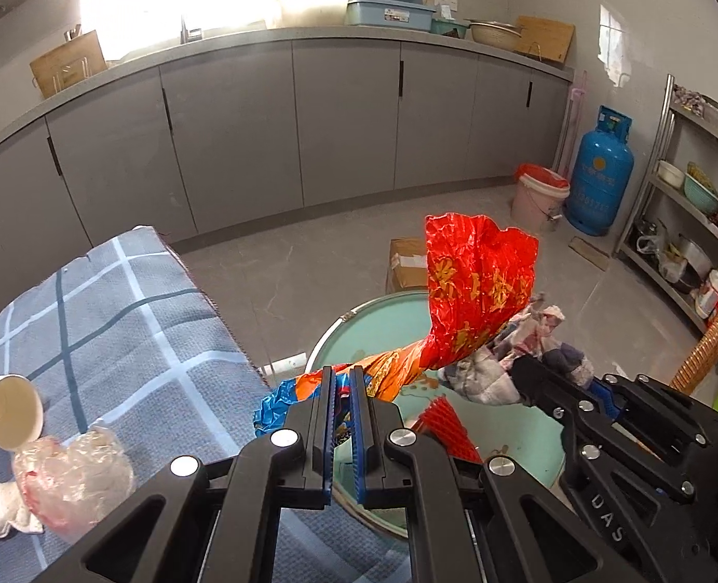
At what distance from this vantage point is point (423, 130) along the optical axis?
1.20 meters

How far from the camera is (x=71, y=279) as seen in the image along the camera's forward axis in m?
0.29

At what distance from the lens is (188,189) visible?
95.7 centimetres

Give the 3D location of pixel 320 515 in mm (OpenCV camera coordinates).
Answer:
(-20, 125, 146)

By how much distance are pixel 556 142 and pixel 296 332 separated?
1905 millimetres

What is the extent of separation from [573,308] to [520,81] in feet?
3.70

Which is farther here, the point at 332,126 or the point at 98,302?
the point at 332,126

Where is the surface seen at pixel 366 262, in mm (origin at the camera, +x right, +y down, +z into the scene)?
(26, -100, 1116)

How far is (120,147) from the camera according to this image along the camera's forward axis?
0.73 metres

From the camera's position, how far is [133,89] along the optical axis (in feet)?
2.11

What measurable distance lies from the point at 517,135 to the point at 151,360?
1822 mm

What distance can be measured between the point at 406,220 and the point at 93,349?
1240mm

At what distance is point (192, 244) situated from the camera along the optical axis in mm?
1111

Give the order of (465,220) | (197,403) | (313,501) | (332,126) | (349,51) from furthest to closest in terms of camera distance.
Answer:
(332,126)
(349,51)
(197,403)
(465,220)
(313,501)

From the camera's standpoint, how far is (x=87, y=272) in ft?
1.00

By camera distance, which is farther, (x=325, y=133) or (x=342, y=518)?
(x=325, y=133)

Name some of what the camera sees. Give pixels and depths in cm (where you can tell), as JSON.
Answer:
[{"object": "clear plastic bag", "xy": [75, 481]}, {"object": "paper cup", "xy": [10, 413]}, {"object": "white tissue", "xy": [2, 514]}, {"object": "red foil wrapper", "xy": [479, 289], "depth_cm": 12.5}, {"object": "green basin", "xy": [376, 315], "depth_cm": 28.8}, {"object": "blue plaid tablecloth", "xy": [121, 330], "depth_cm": 24.3}]

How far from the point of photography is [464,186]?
4.998ft
